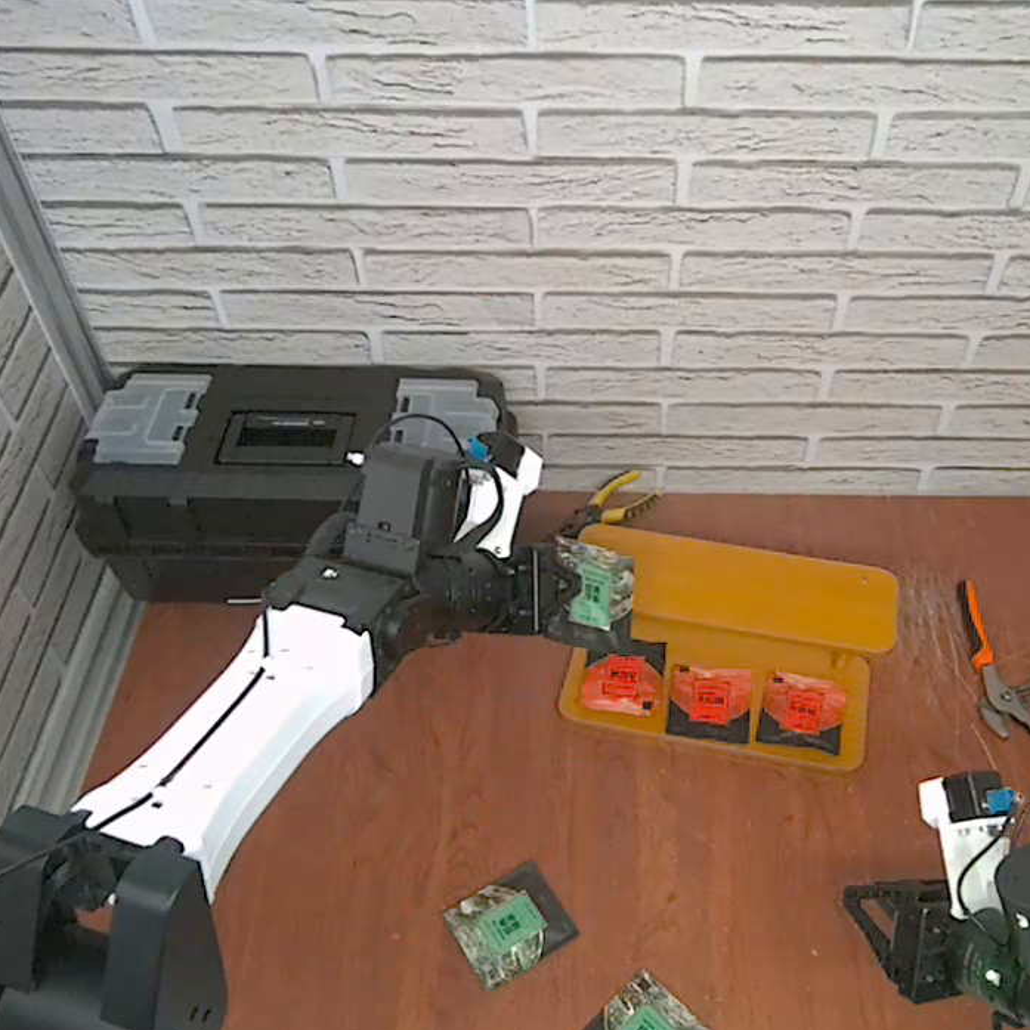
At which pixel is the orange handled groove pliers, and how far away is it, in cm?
(1002, 705), 104.7 cm
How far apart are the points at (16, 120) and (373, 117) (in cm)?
30.9
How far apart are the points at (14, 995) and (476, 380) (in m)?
0.760
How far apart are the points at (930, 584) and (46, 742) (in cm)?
92.9
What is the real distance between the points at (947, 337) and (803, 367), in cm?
15.0
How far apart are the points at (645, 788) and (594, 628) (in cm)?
20.9
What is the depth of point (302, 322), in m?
1.093
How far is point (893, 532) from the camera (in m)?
1.210
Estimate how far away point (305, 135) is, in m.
0.942
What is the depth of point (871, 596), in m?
0.958
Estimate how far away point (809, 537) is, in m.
1.203
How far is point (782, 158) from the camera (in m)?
0.956
